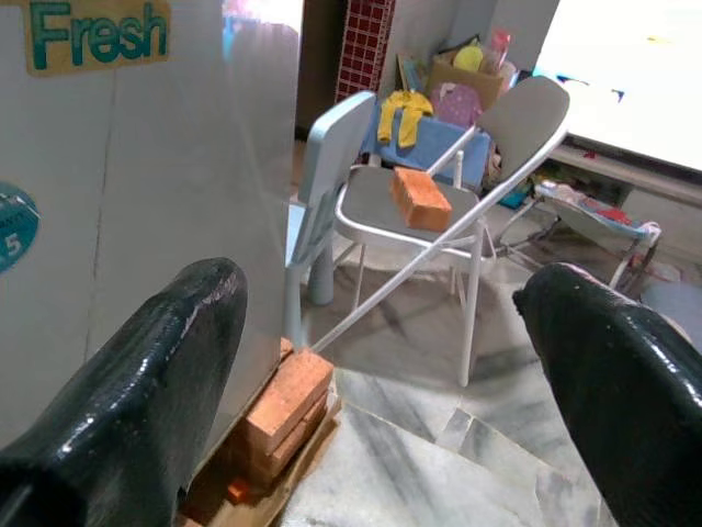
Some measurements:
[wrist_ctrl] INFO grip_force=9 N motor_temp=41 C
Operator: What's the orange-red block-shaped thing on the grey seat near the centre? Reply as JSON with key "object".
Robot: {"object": "brick"}
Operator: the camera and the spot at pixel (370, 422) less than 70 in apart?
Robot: yes
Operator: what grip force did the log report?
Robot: 9 N
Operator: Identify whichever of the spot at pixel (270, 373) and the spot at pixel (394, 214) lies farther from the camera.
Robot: the spot at pixel (394, 214)
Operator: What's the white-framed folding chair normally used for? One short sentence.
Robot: It's for sitting on, and it can be folded away when not needed.
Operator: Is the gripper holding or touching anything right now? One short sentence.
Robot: No, the black fingers are open with nothing between them.
